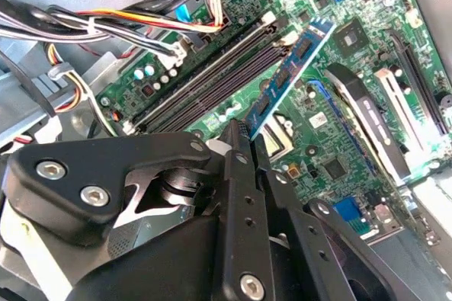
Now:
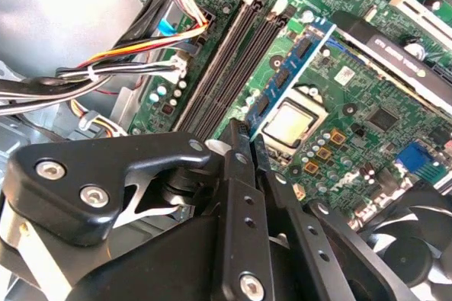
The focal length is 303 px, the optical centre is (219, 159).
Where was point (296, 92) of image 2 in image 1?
[273, 119]
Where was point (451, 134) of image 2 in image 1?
[382, 199]
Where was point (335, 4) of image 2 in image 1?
[333, 56]
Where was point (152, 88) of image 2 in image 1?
[140, 64]
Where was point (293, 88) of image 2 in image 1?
[272, 114]
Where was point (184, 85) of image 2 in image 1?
[173, 74]
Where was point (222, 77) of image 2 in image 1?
[212, 80]
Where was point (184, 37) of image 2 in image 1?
[197, 30]
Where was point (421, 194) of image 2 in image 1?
hidden
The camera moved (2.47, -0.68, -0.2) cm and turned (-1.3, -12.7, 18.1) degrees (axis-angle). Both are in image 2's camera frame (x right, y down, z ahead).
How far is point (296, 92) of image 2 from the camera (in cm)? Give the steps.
Same point in image 1: (273, 119)
Lens distortion: small
With the camera's turn undone = (273, 119) rotated by (1.3, 12.7, -18.1) degrees = (328, 83)
Disparity in x = 328 - 296 = 32 px
Pixels from centre = 328 - 219 = 109 px
Depth = (focal length * move right - pixels from centre * move ahead) / disparity = (303 * 2.47 - 109 * (-0.2)) / 32 = (748.41 - (-21.8)) / 32 = 770.21 / 32 = 24.1 cm
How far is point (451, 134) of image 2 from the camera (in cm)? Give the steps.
Same point in image 1: (382, 199)
Lens distortion: small
With the camera's turn undone = (382, 199) rotated by (1.3, 12.7, -18.1) degrees = (485, 125)
Disparity in x = 485 - 451 = 34 px
Pixels from centre = 485 - 219 = 266 px
Depth = (focal length * move right - pixels from centre * move ahead) / disparity = (303 * 2.47 - 266 * (-0.2)) / 34 = (748.41 - (-53.2)) / 34 = 801.61 / 34 = 23.6 cm
